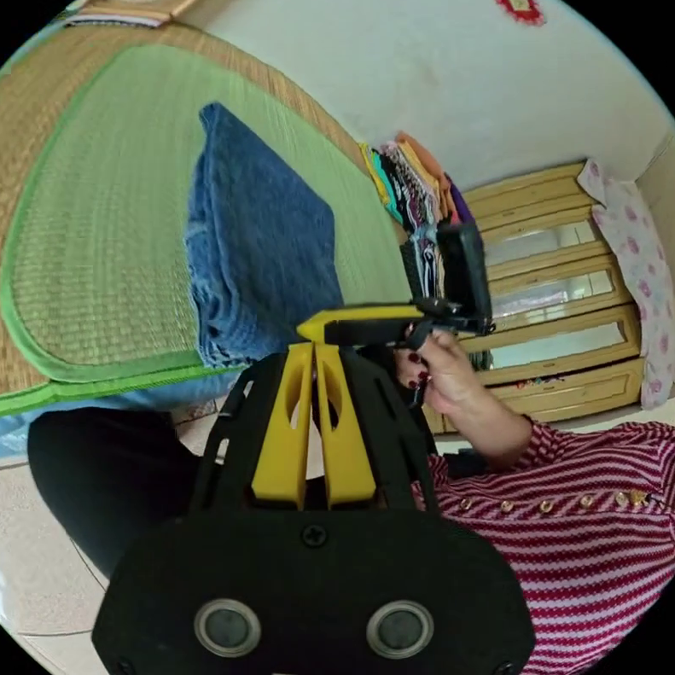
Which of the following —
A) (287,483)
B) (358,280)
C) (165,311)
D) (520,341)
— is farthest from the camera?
(520,341)

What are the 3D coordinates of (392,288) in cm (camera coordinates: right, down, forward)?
(19.4, -17.3, 82.2)

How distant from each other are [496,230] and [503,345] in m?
0.826

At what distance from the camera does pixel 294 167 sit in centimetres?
49.1

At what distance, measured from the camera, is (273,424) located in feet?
0.255

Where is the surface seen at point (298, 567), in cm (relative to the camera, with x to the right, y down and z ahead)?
(-0.7, 4.9, 3.6)

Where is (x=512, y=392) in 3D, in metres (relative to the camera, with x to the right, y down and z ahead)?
(1.337, 0.388, 1.529)

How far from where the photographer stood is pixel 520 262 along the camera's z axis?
1.416 meters

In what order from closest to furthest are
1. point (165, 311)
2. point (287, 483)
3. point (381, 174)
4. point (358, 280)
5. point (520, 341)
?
point (287, 483)
point (165, 311)
point (358, 280)
point (381, 174)
point (520, 341)

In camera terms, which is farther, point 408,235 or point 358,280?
point 408,235

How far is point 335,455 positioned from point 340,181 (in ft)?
2.686

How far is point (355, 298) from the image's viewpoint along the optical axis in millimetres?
559

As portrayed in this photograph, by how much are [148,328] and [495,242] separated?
198.2cm

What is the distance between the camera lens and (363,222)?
745 mm

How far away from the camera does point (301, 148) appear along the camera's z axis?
53.3 cm

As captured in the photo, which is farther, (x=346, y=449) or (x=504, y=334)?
(x=504, y=334)

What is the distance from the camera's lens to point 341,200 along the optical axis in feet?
2.151

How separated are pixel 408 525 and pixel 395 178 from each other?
49.20 inches

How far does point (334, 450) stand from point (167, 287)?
0.225 m

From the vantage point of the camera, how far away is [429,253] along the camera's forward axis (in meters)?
0.944

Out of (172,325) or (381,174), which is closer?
(172,325)

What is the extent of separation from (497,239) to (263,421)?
6.429 feet

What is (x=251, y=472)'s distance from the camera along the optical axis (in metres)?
0.061
